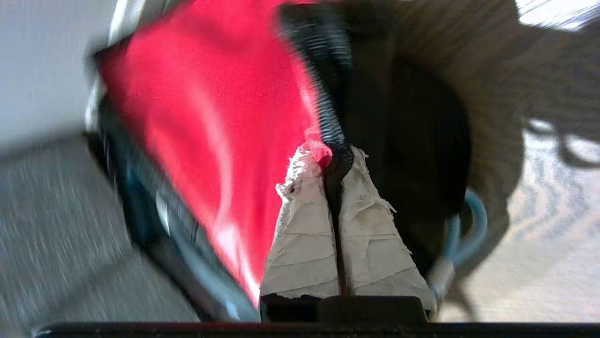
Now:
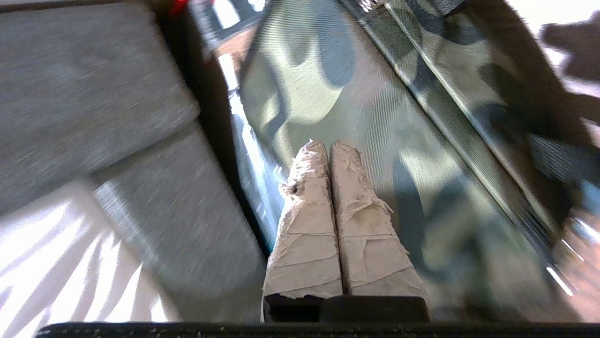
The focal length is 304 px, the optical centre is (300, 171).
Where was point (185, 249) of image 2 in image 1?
out of view
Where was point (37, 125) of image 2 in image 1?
out of view
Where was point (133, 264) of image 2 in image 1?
out of view
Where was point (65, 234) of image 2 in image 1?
out of view
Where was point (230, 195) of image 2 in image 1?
[190, 309]
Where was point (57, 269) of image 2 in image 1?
out of view
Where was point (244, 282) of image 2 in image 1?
out of view
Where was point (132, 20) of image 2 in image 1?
[68, 163]
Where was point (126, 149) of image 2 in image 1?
[67, 294]
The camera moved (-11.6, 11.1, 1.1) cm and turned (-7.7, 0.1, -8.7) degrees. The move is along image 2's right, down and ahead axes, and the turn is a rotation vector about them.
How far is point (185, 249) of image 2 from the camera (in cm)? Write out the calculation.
In image 1: out of view, so can't triangulate
Depth by eye ~ 58.3 cm
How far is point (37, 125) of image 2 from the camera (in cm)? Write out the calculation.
In image 1: out of view, so can't triangulate
Depth by eye ~ 42.8 cm
